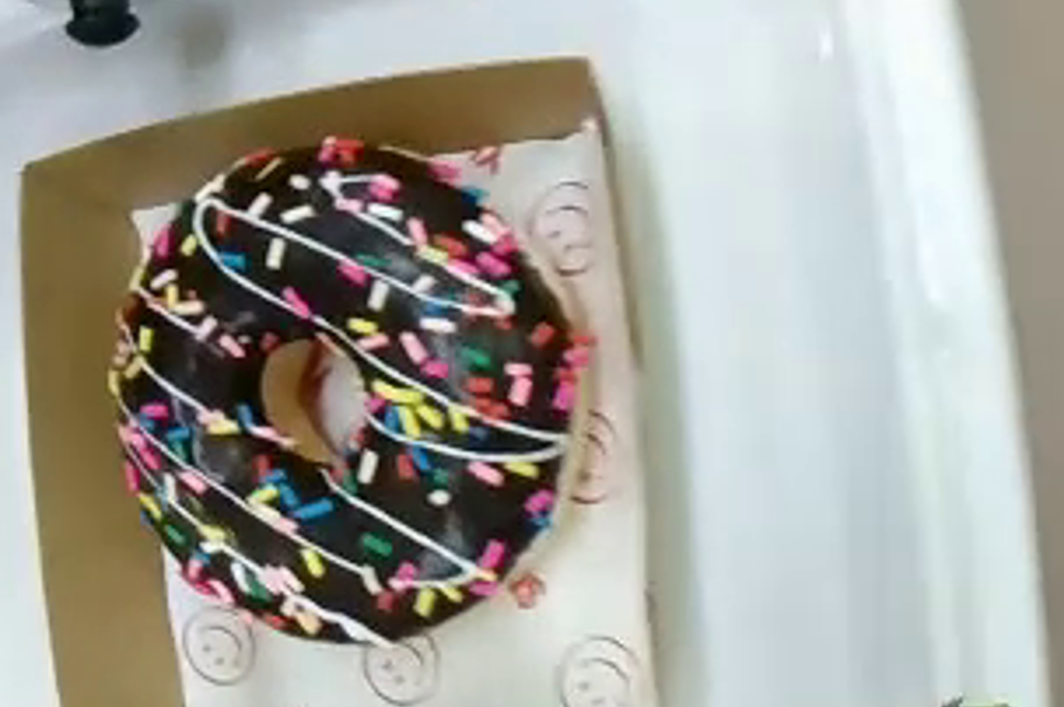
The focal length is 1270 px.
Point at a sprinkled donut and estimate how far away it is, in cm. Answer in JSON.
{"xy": [355, 250], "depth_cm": 21.6}
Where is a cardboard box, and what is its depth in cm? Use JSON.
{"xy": [106, 610], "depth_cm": 26.0}
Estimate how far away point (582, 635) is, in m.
0.243
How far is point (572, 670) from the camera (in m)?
0.243
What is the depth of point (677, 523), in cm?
23.7
